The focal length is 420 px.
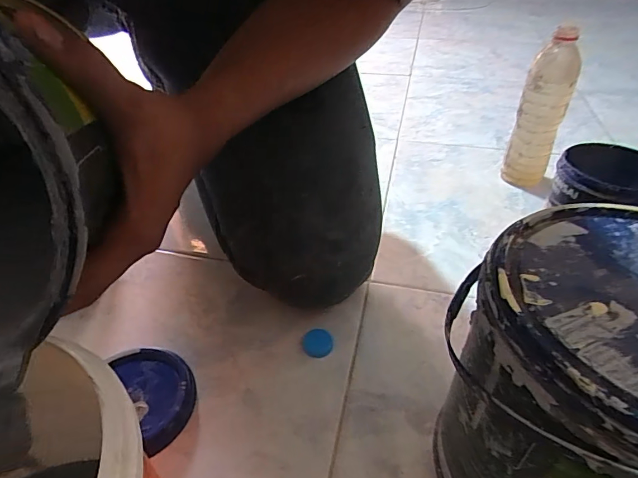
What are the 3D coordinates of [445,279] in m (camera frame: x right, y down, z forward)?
(0.150, 0.048, 0.498)

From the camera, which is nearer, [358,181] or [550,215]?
[550,215]

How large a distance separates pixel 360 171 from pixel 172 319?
0.856ft

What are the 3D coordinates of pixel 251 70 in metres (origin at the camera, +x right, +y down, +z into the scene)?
(-0.048, -0.120, 0.298)

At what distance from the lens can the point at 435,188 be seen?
26.07 inches

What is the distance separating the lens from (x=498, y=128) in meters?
0.81

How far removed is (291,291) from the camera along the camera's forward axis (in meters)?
0.38

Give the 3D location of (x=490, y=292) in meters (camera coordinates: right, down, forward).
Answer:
(0.089, 0.028, 0.217)

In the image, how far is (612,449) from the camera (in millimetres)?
162

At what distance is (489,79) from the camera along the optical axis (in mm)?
1036

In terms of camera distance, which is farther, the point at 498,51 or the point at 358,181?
the point at 498,51

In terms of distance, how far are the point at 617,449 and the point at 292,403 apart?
0.26 meters

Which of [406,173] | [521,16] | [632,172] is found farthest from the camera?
[521,16]

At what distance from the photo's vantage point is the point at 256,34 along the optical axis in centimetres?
32.2

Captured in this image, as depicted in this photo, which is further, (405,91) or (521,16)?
(521,16)

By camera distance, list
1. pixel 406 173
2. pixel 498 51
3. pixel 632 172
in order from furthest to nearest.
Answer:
1. pixel 498 51
2. pixel 406 173
3. pixel 632 172

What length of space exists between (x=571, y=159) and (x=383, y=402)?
1.081ft

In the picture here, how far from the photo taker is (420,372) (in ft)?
1.29

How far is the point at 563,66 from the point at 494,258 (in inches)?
18.23

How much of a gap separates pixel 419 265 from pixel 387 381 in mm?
172

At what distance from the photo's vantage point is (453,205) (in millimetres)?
620

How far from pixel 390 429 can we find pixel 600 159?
1.179 ft

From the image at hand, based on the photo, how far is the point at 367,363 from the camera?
40.9cm
